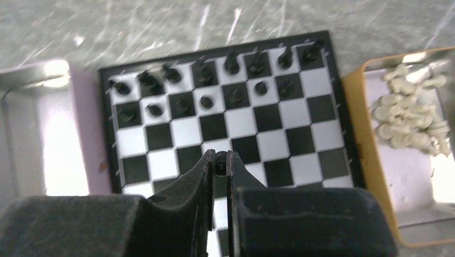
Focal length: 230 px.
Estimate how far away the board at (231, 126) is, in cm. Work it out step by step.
Real span ≈ 27.9 cm
Endpoints: (107, 146), (346, 108)
Apparent span = sqrt((346 - 107)^2 + (146 - 108)^2) = 242 px
Distance from the camera = focal length * real span / apparent span = 230 * 27.9 / 242 = 26.5 cm
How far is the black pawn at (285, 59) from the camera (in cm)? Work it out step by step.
Real span ≈ 2.2 cm
Endpoints: (285, 48), (285, 68)
Apparent span = 68 - 48 = 20 px
Distance from the camera = focal length * real span / apparent span = 230 * 2.2 / 20 = 25.3 cm
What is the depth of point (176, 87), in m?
0.27
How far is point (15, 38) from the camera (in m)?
0.30
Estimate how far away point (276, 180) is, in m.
0.26
